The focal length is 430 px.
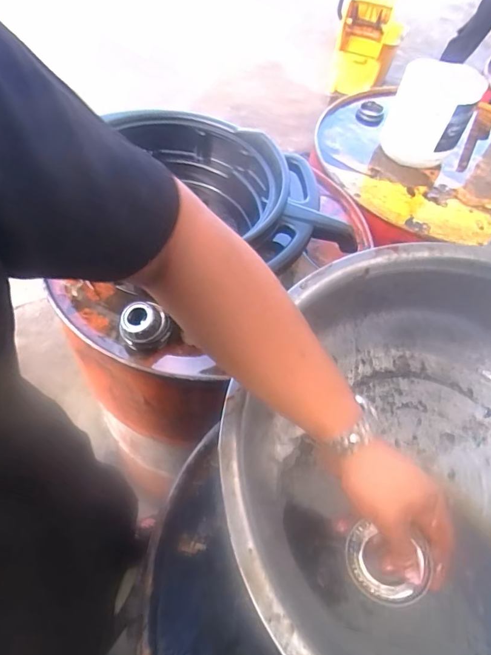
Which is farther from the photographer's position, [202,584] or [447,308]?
[447,308]

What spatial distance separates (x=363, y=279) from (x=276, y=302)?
218mm

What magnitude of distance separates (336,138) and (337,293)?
605 millimetres

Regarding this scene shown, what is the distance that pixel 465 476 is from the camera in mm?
568

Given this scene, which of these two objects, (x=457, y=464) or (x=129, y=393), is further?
(x=129, y=393)

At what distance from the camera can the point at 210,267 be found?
35.1cm

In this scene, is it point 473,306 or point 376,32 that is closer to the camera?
point 473,306

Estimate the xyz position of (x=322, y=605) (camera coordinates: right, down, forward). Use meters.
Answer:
(0.081, 0.296, 0.463)

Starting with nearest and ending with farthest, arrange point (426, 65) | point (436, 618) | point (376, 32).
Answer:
point (436, 618) → point (426, 65) → point (376, 32)

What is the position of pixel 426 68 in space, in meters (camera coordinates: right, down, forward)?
(0.370, -0.534, 0.913)

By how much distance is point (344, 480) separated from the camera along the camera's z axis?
1.256 ft

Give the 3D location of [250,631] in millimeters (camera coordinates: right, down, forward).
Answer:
(5, 323, 456)

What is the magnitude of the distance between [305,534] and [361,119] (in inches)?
35.23

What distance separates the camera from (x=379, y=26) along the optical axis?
218.1 centimetres

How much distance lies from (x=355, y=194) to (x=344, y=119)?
0.261m

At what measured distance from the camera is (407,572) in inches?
14.51

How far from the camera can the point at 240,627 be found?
1.499 ft

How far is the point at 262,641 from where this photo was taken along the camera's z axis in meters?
0.451

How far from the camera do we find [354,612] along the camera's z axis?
0.466 meters

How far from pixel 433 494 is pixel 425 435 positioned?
0.759ft

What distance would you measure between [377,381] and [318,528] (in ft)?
0.705

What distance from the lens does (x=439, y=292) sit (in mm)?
582

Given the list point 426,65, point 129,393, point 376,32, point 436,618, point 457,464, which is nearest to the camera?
point 436,618
